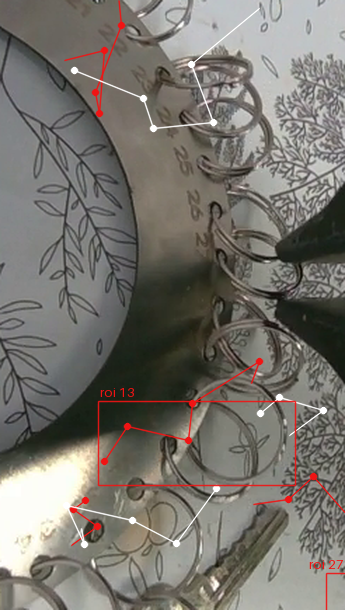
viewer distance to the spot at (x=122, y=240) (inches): 5
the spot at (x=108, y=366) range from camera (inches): 5
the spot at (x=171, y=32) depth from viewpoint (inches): 6
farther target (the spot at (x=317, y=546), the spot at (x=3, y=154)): spot at (x=317, y=546)
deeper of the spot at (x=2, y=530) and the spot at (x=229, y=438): spot at (x=229, y=438)
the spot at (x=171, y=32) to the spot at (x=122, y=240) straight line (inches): 2
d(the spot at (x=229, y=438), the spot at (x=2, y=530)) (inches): 2
